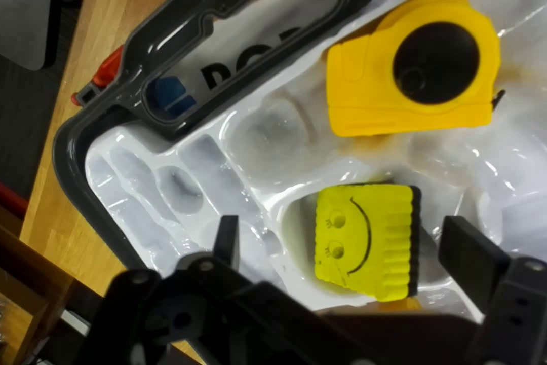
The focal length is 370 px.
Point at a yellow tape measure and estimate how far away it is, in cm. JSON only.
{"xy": [414, 71], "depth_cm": 13.5}
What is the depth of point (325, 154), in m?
0.167
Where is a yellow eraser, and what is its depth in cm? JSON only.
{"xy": [366, 240], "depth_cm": 16.0}
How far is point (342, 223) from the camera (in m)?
0.173
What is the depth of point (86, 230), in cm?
45.4
